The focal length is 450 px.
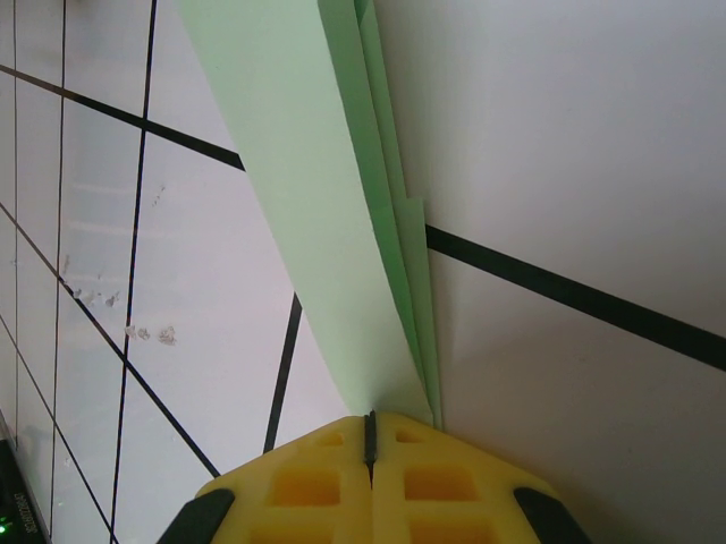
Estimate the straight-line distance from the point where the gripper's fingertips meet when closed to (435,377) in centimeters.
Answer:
2.0

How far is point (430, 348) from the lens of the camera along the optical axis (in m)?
0.085

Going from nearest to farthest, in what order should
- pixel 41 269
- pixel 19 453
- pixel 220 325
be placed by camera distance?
pixel 220 325, pixel 41 269, pixel 19 453

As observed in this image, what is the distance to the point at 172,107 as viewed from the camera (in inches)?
5.84

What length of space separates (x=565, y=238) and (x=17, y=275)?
38.4 centimetres

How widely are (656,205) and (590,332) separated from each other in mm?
20

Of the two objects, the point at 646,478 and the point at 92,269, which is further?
the point at 92,269

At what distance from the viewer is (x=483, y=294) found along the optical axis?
0.259 ft

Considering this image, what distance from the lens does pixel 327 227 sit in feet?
0.296

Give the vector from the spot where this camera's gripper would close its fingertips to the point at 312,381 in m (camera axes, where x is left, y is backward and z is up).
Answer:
(0.015, -0.018, 0.008)

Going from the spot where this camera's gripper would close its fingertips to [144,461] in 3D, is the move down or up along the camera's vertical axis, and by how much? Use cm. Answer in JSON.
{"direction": "down", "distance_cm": 4.4}

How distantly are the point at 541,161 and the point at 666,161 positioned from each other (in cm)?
1.7

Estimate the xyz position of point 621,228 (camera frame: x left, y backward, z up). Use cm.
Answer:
(-3.7, -6.4, 0.7)

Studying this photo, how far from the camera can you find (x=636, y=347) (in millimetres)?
63

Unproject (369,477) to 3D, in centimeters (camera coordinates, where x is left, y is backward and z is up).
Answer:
(-0.1, -6.7, -3.0)

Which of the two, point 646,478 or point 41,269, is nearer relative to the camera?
point 646,478

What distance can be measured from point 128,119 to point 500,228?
6.30 inches

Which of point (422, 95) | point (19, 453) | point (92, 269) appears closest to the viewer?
point (422, 95)

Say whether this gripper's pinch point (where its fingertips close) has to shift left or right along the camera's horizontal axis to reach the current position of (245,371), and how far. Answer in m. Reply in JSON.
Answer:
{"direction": "left", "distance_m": 0.036}

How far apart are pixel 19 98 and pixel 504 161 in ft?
1.089

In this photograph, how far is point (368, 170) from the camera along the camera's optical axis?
0.082 m

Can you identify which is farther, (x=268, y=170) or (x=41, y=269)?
(x=41, y=269)

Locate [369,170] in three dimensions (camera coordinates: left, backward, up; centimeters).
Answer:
(-0.1, -8.2, 1.9)

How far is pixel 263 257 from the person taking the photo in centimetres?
12.1

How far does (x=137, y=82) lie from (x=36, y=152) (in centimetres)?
15.0

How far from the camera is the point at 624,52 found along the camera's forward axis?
61 mm

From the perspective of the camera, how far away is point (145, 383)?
0.595ft
